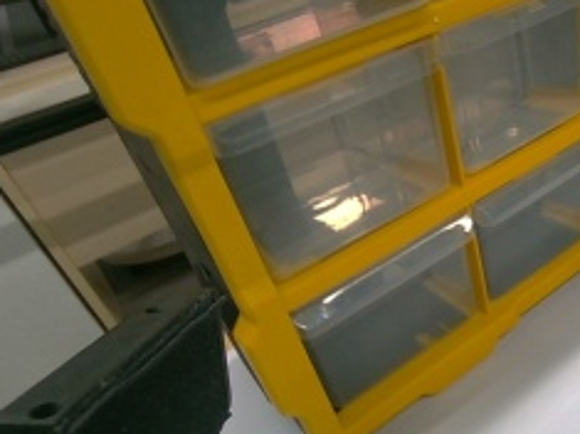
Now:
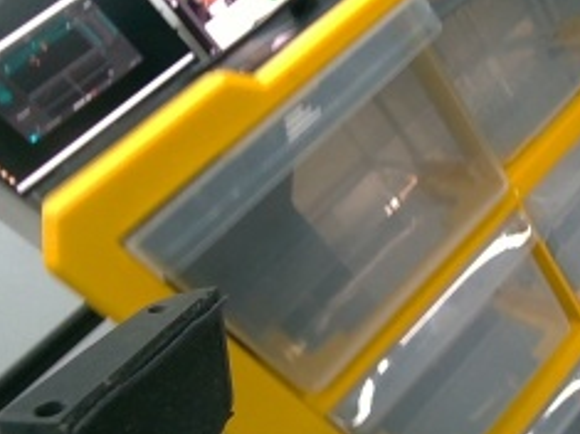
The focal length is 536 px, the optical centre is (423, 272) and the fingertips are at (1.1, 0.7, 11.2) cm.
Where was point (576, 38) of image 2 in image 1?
out of view
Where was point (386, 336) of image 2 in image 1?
[286, 78]
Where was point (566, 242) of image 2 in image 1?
[465, 101]
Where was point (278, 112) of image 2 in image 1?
out of view
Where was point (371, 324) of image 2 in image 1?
[277, 55]
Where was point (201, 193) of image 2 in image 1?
out of view
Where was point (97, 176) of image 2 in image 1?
out of view
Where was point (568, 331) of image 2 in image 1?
[447, 188]
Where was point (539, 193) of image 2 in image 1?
[454, 33]
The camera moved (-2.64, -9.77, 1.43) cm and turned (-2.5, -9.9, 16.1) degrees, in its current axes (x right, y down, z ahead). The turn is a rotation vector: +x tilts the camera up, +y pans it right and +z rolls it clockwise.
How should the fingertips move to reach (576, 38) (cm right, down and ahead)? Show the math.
Same point in image 1: out of view, so can't triangulate
Estimated depth ≈ 23.3 cm
Right of the camera = (x − centre x) × depth / focal length = (576 − 423) × 23.3 / 536 = 6.7 cm
Down from the camera = (y − centre y) × depth / focal length = (38 − 272) × 23.3 / 536 = -10.2 cm
Offset = (right, down, depth) − fingertips = (6.7, -10.2, 23.3) − (1.1, 0.7, 11.2) = (5.6, -10.9, 12.1) cm
Would the fingertips close on that exact spot? no
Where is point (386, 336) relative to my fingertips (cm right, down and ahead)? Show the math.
Same point in image 1: (286, 78)
Lens distortion: small
Without the rotation = (286, 78) rotated by (2.5, 9.9, -16.1) degrees = (329, 91)
Parallax in y = 91 − 336 = -245 px
Pixels from centre = 91 − 272 = -181 px
Depth = (focal length × move down − pixels from centre × move ahead) / parallax = (536 × (-9.77) − (-181) × 1.43) / (-245) = (-5236.72 − (-258.83)) / (-245) = -4977.89 / (-245) = 20.3 cm
Right of the camera = (x − centre x) × depth / focal length = (386 − 423) × 20.3 / 536 = -1.4 cm
Down from the camera = (y − centre y) × depth / focal length = (336 − 272) × 20.3 / 536 = 2.4 cm
Offset = (right, down, depth) − fingertips = (-1.4, 2.4, 20.3) − (1.1, 0.7, 11.2) = (-2.5, 1.7, 9.1) cm
Would the fingertips close on that exact spot? no
